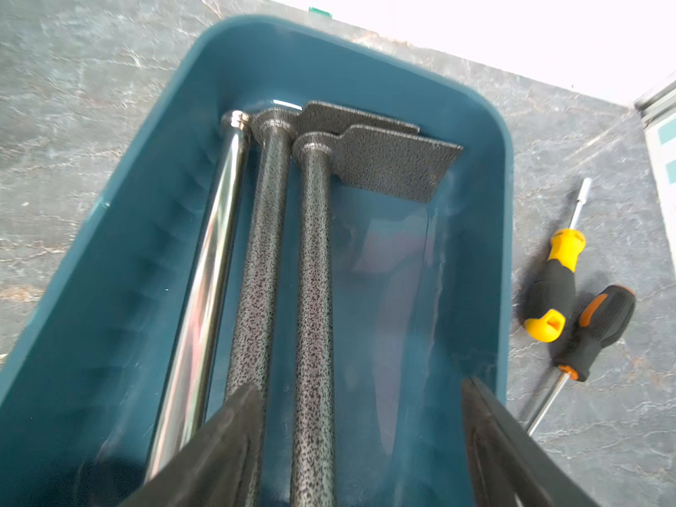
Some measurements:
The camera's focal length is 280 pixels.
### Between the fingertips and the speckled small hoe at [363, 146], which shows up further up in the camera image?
the speckled small hoe at [363, 146]

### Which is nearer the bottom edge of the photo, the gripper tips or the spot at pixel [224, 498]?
the spot at pixel [224, 498]

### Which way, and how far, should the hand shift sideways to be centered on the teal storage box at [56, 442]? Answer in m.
0.166 to the left

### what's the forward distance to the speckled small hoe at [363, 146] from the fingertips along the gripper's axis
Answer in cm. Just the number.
17.6

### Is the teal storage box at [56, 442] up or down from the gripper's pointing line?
down

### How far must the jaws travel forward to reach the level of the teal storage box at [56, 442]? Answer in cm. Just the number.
3.0

